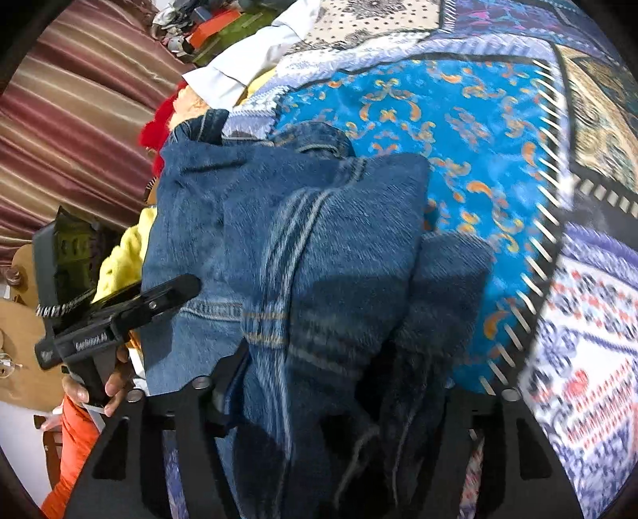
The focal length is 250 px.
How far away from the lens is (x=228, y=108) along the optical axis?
34.5cm

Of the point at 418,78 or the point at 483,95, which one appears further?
the point at 418,78

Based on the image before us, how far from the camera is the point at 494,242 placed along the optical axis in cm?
11.0

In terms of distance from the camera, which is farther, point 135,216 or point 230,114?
point 135,216

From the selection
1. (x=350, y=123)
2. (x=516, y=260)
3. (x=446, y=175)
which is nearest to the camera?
(x=516, y=260)

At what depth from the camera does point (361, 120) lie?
6.77 inches

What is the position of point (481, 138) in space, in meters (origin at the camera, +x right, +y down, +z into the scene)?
(0.098, -0.080, 0.110)

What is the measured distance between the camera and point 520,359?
86 mm

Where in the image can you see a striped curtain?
(71, 104)

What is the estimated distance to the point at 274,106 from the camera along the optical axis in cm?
21.8

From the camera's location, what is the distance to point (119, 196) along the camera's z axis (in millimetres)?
1099

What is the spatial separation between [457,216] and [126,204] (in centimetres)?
172.9

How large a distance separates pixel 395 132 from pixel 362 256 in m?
0.131

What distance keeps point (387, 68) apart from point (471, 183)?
124 millimetres

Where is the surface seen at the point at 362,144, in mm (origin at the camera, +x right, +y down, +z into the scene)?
(32, -99, 175)

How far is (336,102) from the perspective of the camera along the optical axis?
0.181m

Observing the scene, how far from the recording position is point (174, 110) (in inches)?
14.11

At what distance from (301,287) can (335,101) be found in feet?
0.623
